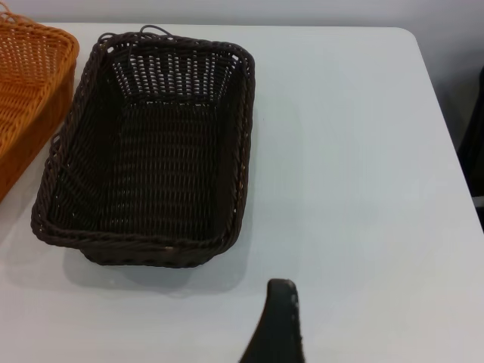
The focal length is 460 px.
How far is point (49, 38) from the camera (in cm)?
60.8
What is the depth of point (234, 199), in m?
0.446
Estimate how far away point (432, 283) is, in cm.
50.2
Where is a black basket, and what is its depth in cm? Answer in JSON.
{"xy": [144, 185], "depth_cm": 55.4}
